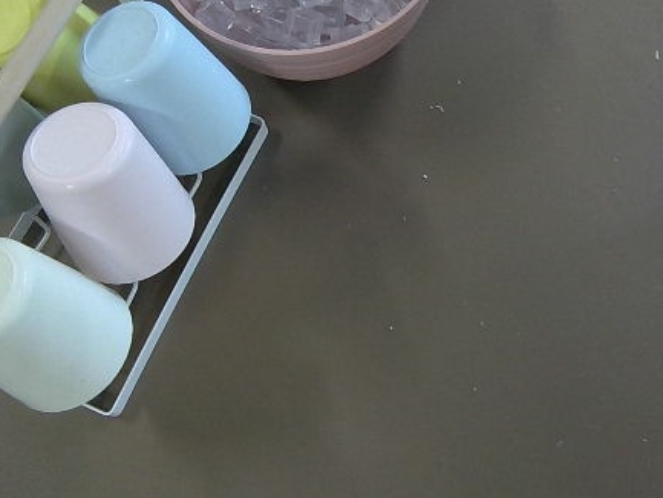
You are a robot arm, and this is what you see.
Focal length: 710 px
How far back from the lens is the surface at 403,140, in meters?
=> 0.510 m
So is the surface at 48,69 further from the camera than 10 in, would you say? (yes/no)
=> yes
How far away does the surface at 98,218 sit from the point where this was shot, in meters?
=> 0.364 m
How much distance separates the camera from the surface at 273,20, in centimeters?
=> 48.5 cm
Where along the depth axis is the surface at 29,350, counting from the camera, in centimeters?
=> 34.6 cm
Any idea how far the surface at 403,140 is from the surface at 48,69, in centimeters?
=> 23.8 cm
